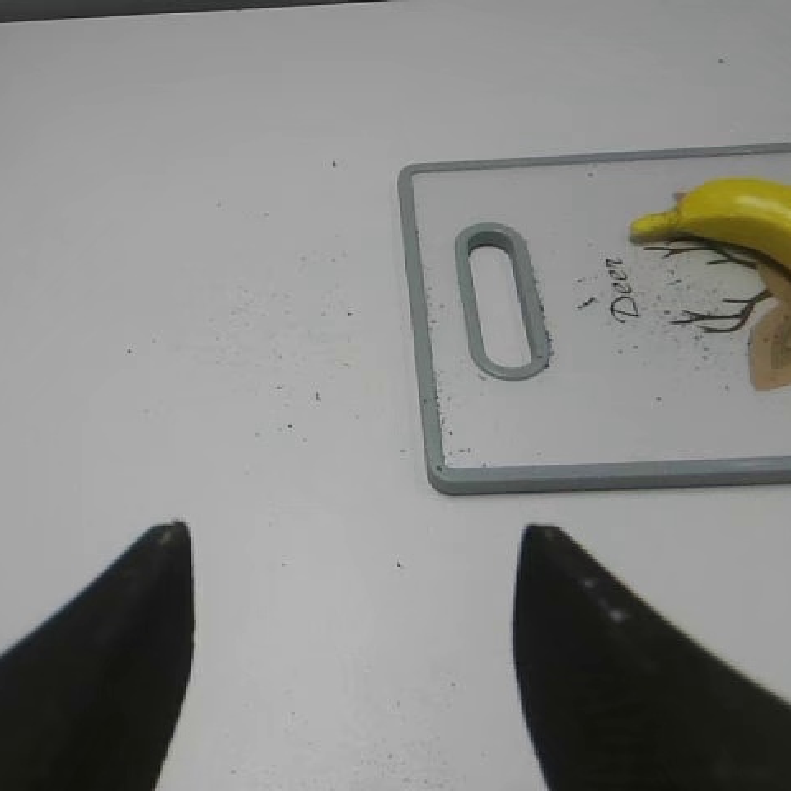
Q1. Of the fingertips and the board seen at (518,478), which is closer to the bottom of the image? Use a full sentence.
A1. The fingertips are nearer the bottom of the image than the board seen at (518,478).

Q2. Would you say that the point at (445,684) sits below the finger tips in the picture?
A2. Yes.

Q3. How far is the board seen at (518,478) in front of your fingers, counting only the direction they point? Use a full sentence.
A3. Looking down the gripper's axis, the fingertips are behind the board seen at (518,478) by 22.5cm.

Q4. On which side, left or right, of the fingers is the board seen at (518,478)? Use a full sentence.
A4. The board seen at (518,478) lies to the gripper's right.

